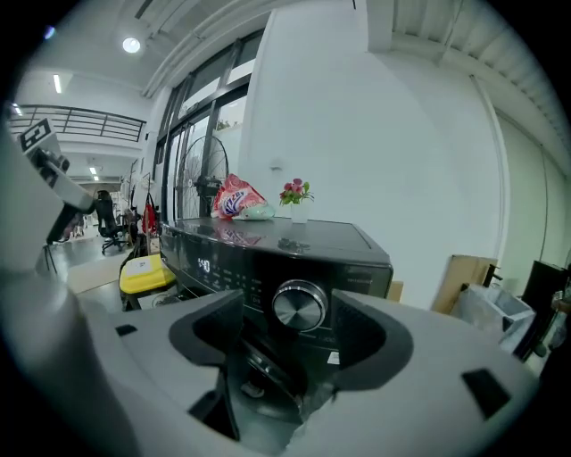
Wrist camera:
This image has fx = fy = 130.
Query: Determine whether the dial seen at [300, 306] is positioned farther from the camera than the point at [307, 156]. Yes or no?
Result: no
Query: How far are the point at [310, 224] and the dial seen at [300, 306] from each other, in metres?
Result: My estimate is 0.34m.
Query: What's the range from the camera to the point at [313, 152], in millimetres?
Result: Close to 859mm.
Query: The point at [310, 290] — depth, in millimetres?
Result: Depth: 140mm.
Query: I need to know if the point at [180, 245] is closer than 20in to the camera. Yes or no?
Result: yes
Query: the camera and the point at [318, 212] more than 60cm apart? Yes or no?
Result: yes
